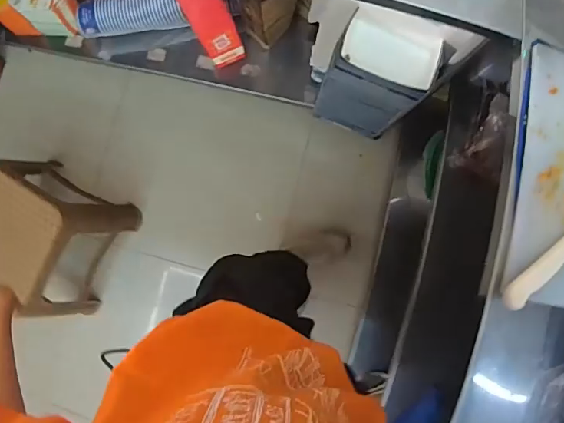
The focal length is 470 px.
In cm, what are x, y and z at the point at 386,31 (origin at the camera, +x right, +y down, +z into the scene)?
(20.2, -33.6, 83.2)

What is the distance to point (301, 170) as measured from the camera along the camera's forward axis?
4.680 ft

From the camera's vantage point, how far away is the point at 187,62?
1321 mm

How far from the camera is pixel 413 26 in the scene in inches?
32.11

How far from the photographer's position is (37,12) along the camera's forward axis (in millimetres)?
1151

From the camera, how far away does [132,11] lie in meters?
1.21

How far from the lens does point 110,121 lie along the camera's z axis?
143.8 centimetres

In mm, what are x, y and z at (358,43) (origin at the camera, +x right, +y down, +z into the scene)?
(149, -317, 854)

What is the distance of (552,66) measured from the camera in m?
0.57

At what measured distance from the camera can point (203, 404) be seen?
0.26 metres

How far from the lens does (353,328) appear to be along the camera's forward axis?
4.310 ft
